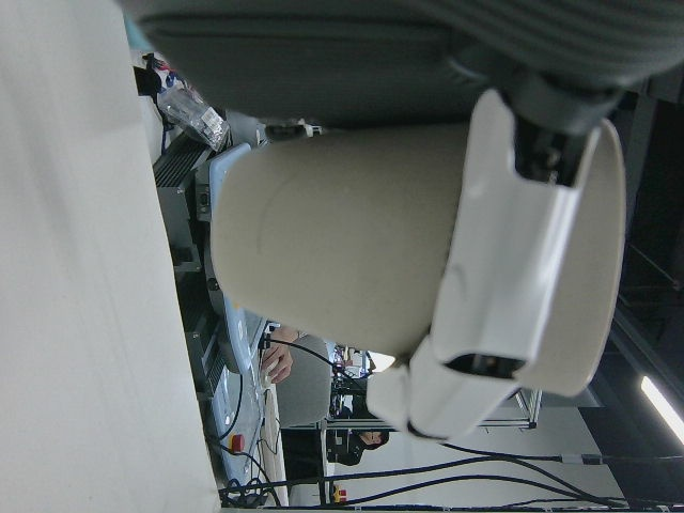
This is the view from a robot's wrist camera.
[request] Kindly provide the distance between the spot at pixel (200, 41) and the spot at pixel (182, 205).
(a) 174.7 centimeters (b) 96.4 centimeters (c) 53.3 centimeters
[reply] (c)
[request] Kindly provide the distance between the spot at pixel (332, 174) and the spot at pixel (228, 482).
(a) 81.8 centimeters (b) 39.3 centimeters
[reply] (a)
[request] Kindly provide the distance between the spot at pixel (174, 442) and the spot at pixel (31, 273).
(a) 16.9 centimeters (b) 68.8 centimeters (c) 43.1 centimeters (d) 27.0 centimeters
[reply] (d)
